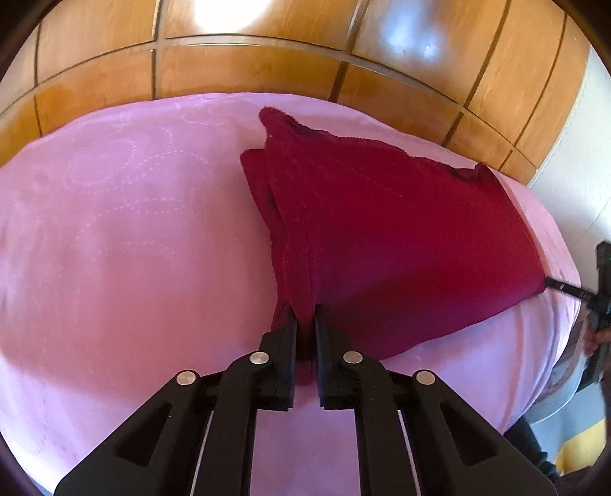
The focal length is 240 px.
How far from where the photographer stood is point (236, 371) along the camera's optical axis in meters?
0.07

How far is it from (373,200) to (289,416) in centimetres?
17.4

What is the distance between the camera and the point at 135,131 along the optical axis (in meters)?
0.24

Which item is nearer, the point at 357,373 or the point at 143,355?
the point at 357,373

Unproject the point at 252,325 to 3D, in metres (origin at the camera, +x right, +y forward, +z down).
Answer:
(-0.031, 0.133, 0.042)

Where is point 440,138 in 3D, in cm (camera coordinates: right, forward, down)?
(39.4, 55.0, -34.1)

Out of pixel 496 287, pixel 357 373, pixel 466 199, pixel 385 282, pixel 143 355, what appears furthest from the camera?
pixel 466 199

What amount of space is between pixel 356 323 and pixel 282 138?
0.17 meters

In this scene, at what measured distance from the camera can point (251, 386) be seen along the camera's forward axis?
63 mm

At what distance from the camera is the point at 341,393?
0.214 feet

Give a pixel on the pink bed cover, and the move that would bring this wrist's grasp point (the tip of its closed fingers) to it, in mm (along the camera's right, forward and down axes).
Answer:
(114, 248), offset (-144, 5, -39)

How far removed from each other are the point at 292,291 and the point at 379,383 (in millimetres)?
67

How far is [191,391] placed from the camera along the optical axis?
0.06 m

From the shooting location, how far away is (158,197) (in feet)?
0.58

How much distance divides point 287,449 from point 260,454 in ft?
0.05

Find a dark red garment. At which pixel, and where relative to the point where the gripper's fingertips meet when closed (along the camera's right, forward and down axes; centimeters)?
(382, 228), offset (5.8, 4.3, -5.5)

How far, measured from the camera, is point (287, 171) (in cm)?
17.1

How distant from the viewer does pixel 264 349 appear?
0.08m

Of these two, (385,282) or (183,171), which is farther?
(183,171)
